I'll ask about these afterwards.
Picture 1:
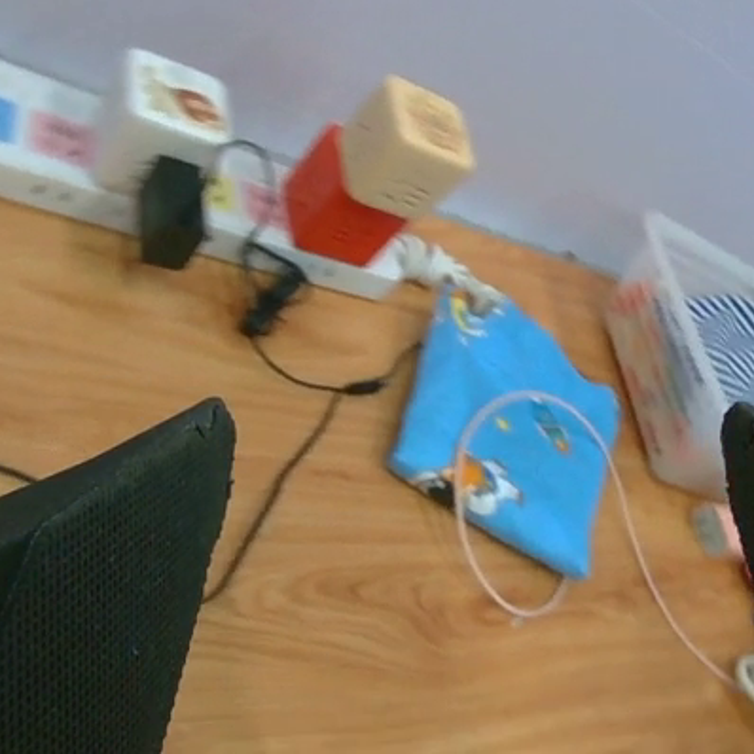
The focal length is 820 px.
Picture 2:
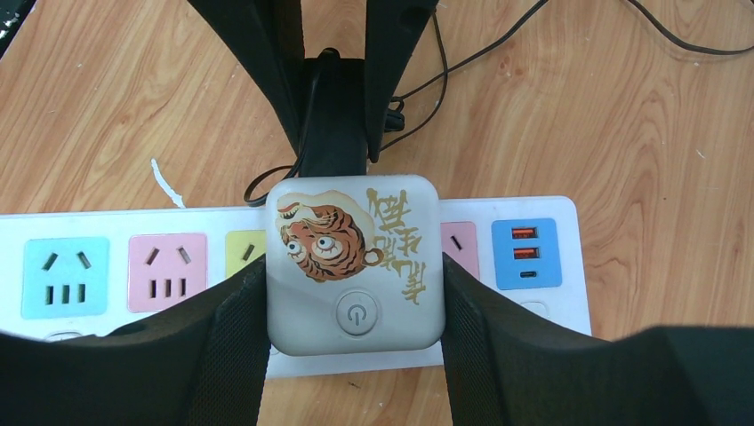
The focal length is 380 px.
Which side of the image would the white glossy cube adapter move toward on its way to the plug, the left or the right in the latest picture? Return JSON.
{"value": "left"}
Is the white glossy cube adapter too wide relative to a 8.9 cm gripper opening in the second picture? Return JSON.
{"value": false}
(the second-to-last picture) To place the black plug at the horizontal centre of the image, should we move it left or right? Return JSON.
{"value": "right"}
